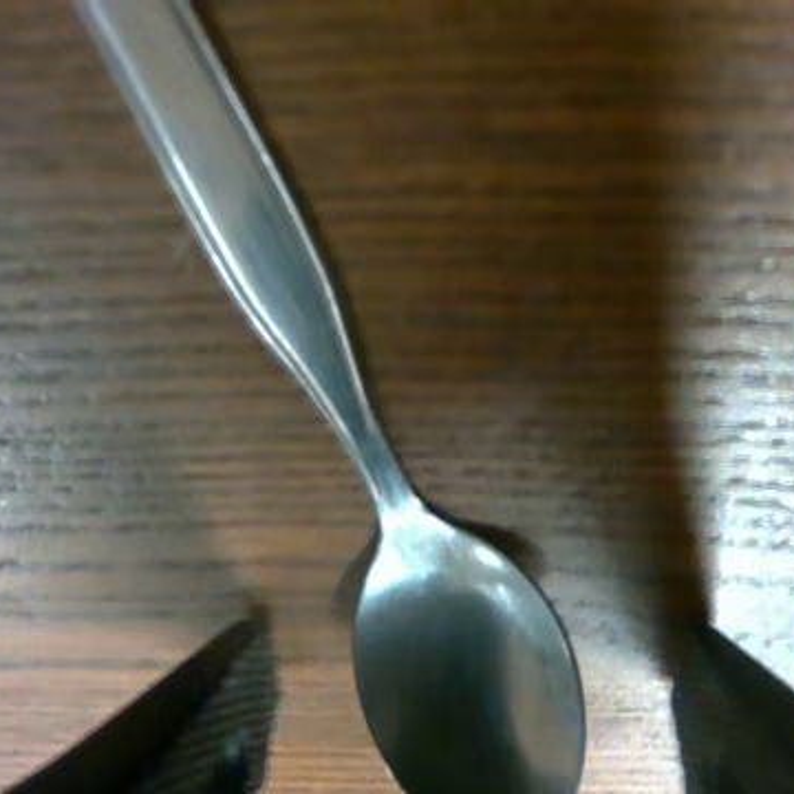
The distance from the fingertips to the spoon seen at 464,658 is 5 millimeters.
